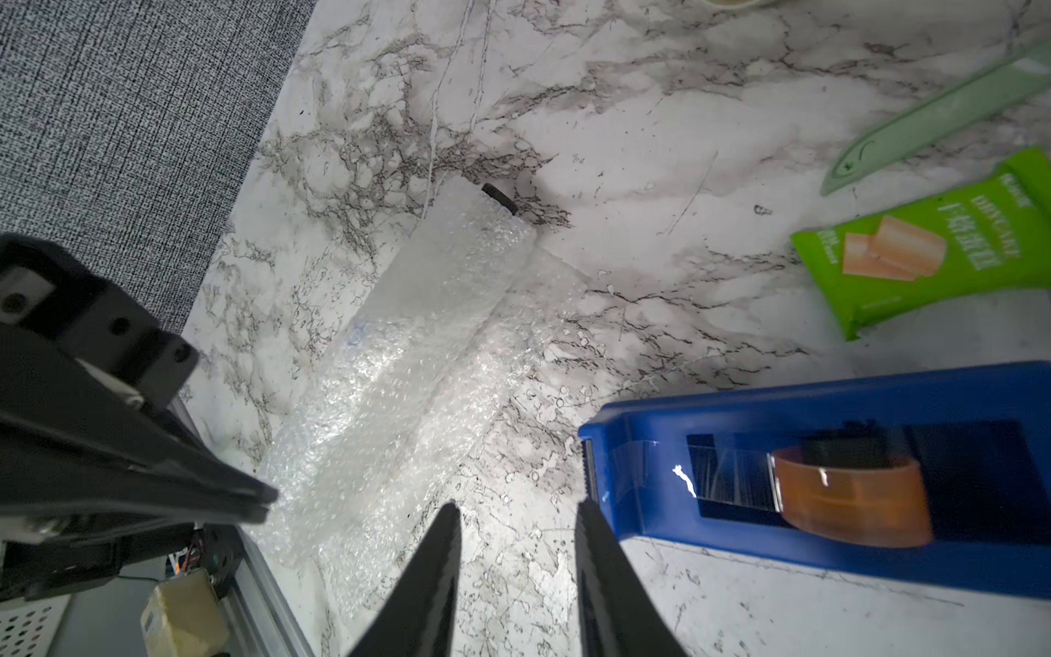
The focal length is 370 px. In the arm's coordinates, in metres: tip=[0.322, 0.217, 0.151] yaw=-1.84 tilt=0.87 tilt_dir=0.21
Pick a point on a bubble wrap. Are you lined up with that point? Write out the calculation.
Bubble wrap: pixel (409, 369)
Where the gripper would land if lowered straight down: (599, 490)
Offset right in the picture ≈ -0.146 m
Offset up in the picture ≈ 0.062 m
Picture right, in the arm's axes = (cos(yaw), sin(yaw)) = (cos(-1.84), sin(-1.84)) = (-0.266, -0.964)
Picture up, in the arm's axes = (-sin(yaw), cos(yaw)) = (0.964, -0.266)
Move = offset right * picture right + offset up * picture up = -0.146 * (-0.266, -0.964) + 0.062 * (0.964, -0.266) = (0.099, 0.124) m
Target = tip + move = (0.322, 0.217) + (0.099, 0.124) = (0.421, 0.341) m
Length of the move = sqrt(0.099^2 + 0.124^2) = 0.159 m
Lined up (within 0.02 m)? 0.159 >= 0.02, so no
